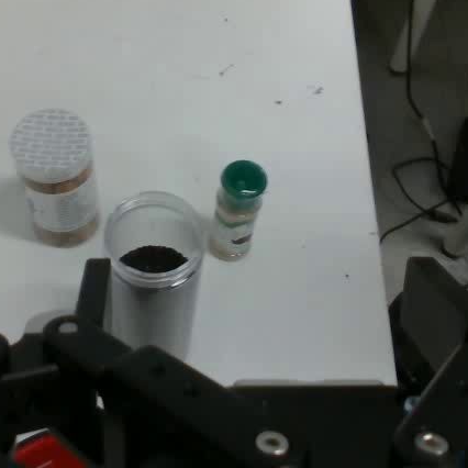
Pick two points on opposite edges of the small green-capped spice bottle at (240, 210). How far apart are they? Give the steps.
Physical size ~ 3.3 cm
Edge pixels: (217, 205), (256, 215)
Size in the image = sqrt((256 - 217)**2 + (215 - 205)**2) = 40 px
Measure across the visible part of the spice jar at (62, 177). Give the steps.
Physical size ~ 5.7 cm
Edge pixels: (24, 182), (94, 173)
Size in the image = sqrt((94 - 24)**2 + (182 - 173)**2) = 71 px
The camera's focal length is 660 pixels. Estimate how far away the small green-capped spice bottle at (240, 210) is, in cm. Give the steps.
Distance = focal length * physical size / size in the image = 660 * 3.3 / 40 = 54.5 cm
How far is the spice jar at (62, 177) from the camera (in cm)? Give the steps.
Distance = focal length * physical size / size in the image = 660 * 5.7 / 71 = 53.0 cm
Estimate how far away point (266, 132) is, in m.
0.678
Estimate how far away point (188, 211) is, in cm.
42.3
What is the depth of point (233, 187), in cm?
51.9
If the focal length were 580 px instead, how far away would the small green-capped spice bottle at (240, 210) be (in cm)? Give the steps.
Distance = focal length * physical size / size in the image = 580 * 3.3 / 40 = 47.9 cm
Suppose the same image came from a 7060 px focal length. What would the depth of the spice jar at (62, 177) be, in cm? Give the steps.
Distance = focal length * physical size / size in the image = 7060 * 5.7 / 71 = 566.8 cm
